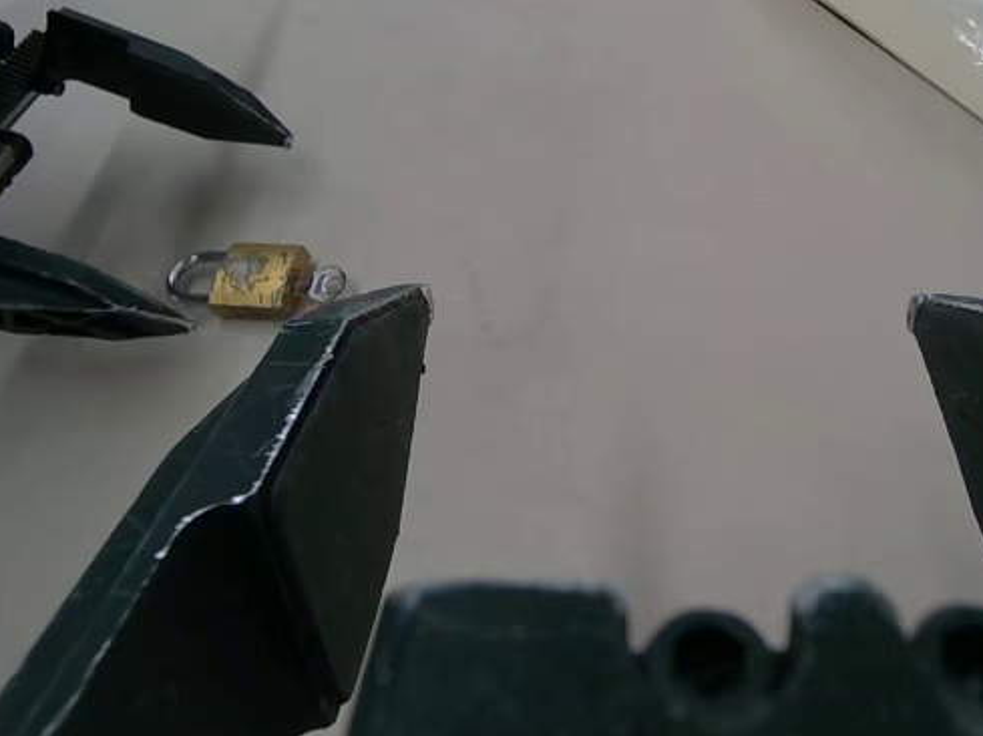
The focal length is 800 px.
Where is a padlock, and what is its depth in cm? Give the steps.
Position in the image: (260, 280)
Edge pixels: (167, 281), (344, 281)
Size in pixels = 344 − 167 = 177 px
Real size ≈ 5.3 cm
Distance from the camera = focal length × real size ÷ size in pixels = 800 × 5.3 ÷ 177 = 24.0 cm
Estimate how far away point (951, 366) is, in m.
0.094
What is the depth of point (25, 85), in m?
0.222
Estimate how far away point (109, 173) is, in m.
0.267
